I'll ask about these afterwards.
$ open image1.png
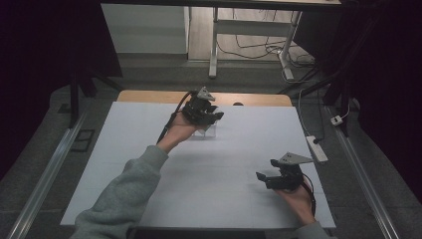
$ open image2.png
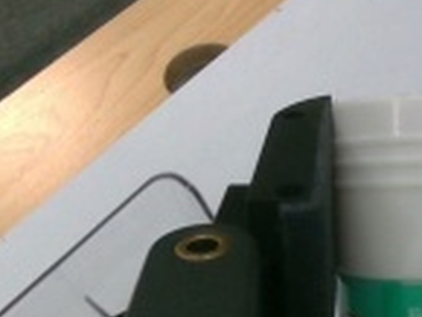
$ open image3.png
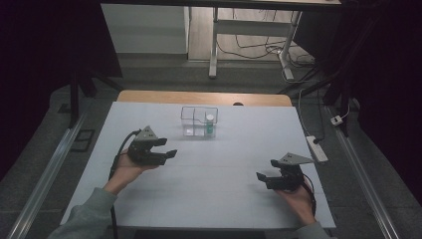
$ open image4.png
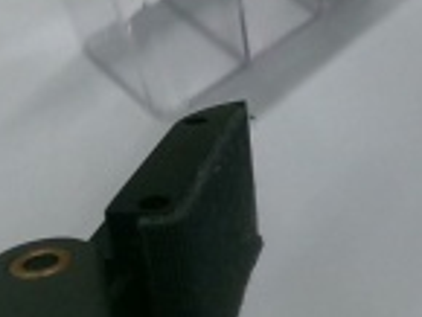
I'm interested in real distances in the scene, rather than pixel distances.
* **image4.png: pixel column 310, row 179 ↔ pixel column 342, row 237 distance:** 2.7 centimetres
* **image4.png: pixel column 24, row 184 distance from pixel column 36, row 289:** 17.6 centimetres
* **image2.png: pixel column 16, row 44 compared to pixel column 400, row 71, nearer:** pixel column 400, row 71
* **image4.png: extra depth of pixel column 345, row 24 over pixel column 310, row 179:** 4.6 centimetres
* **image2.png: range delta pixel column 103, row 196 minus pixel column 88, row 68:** -8.7 centimetres
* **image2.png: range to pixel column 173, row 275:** 7.3 centimetres
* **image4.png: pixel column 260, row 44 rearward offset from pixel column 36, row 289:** 19.3 centimetres
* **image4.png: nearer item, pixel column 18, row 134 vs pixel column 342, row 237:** pixel column 342, row 237
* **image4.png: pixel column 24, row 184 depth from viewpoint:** 24.8 centimetres
